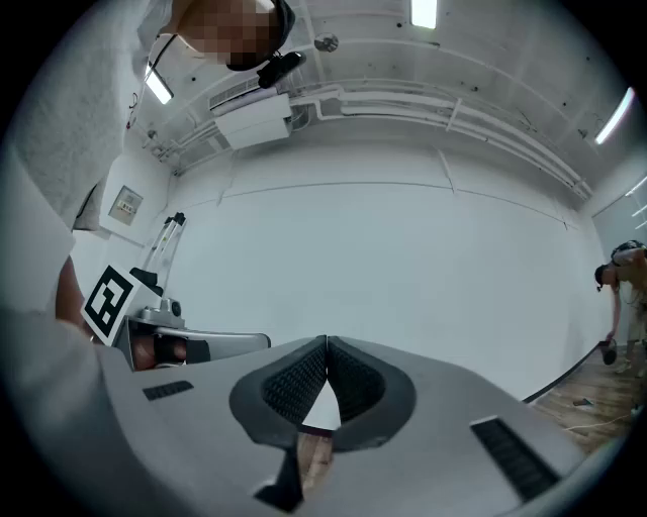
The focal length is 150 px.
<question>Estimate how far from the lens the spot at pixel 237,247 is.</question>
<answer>About 1316mm</answer>
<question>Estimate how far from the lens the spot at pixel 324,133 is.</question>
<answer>About 1670mm</answer>
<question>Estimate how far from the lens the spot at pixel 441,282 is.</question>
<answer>About 914mm</answer>
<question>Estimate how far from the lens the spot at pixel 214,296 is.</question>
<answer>About 1200mm</answer>
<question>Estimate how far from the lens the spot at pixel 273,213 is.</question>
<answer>About 1359mm</answer>
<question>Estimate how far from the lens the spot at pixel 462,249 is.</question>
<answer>About 946mm</answer>
